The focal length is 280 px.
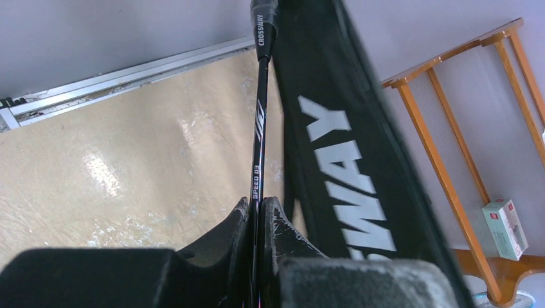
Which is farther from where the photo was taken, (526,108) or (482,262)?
(482,262)

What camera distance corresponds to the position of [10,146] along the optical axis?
0.302 m

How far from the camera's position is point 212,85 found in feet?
1.486

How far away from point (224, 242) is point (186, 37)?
408 millimetres

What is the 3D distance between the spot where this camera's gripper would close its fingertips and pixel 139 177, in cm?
28.1

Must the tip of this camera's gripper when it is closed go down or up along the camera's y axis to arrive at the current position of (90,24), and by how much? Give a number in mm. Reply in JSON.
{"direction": "up", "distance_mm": 168}

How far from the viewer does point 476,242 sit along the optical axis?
52.5 centimetres

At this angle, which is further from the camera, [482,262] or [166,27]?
[482,262]

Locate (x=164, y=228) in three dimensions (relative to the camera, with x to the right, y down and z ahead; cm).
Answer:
(-15.2, 9.8, 37.3)

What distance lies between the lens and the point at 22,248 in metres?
0.292

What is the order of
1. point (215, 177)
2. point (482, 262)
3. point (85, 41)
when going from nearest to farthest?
1. point (85, 41)
2. point (215, 177)
3. point (482, 262)

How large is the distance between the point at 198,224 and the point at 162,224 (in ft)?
0.163

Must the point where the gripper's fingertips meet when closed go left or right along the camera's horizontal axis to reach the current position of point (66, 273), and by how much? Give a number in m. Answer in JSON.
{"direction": "left", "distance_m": 0.017}

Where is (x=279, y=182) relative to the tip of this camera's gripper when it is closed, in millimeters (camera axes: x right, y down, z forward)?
(13, 21, 342)

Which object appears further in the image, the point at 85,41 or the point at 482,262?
the point at 482,262

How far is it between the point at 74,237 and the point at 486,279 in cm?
69.8

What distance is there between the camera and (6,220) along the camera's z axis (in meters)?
0.290

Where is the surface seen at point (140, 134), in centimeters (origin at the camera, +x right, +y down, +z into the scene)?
(-18.7, -3.1, 37.8)

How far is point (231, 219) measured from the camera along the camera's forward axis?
0.353 ft

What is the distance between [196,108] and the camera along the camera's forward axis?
430mm

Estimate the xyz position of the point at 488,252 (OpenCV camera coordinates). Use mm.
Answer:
(439, 199, 566)

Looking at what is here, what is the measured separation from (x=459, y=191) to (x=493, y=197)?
0.249 ft

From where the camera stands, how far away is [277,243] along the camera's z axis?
85mm

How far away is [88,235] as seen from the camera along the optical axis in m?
0.325

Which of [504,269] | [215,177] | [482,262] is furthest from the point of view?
[504,269]

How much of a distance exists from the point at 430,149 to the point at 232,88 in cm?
37.0

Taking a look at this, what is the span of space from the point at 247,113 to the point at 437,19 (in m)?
0.415
